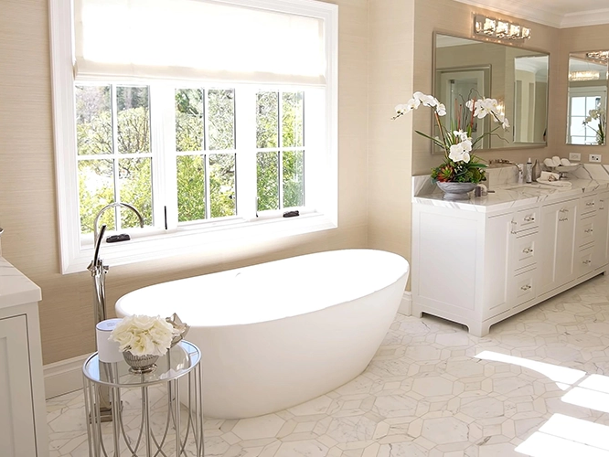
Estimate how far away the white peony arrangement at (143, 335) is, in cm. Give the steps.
Edges: (110, 335), (176, 335)
Physical size ≈ 21.9 cm
Size in the image = 176 - 110 = 66 px
Focal length ≈ 650 px
Distance = focal length × physical size / size in the image = 650 × 21.9 / 66 = 215.7 cm
